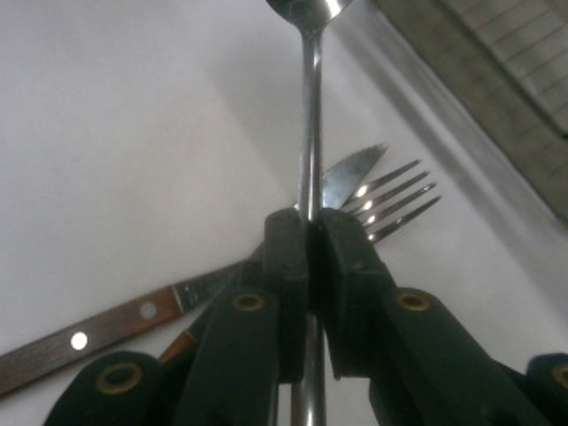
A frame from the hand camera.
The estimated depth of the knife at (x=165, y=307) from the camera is 142 mm.
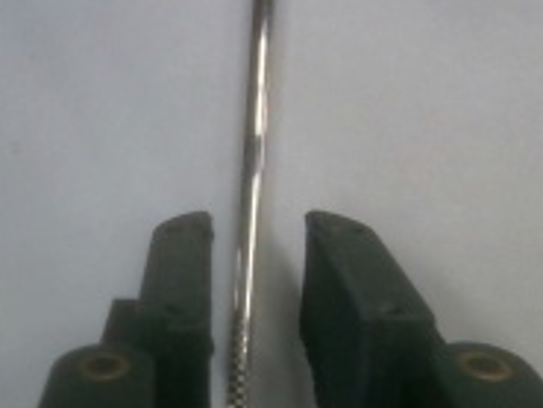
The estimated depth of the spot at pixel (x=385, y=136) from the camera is 132 mm.
